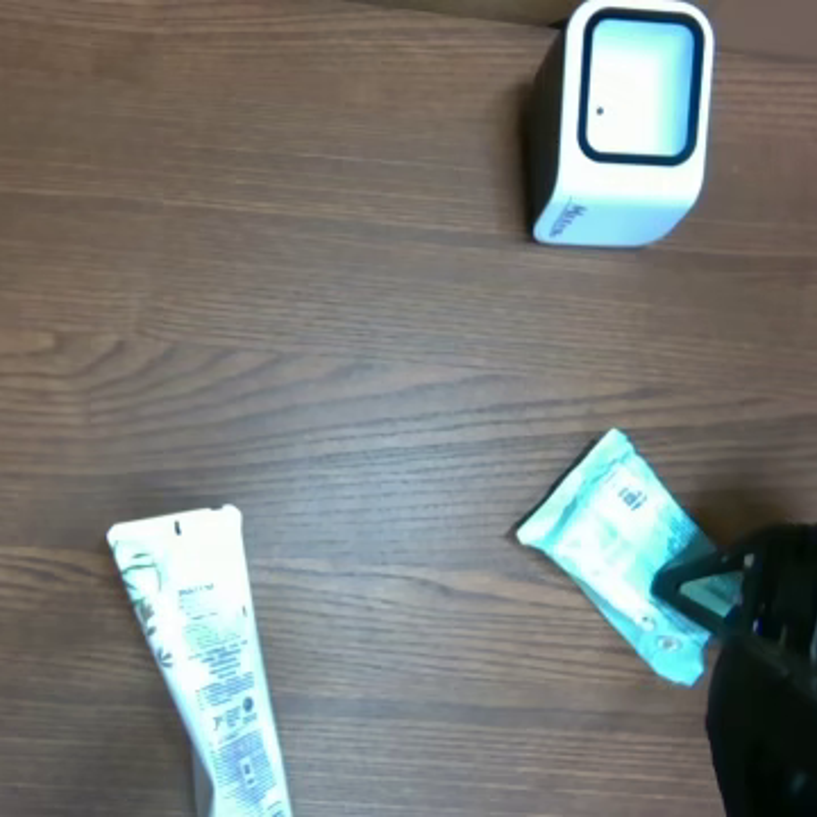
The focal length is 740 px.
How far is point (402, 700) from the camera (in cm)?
40.7
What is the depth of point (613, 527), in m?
0.428
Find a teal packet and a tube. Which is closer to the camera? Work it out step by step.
Teal packet: at (609, 525), depth ≈ 42.8 cm
Tube: at (175, 552), depth ≈ 38.5 cm
Compare the depths: 38.5 < 42.8
Answer: tube
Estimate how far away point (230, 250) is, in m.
0.456
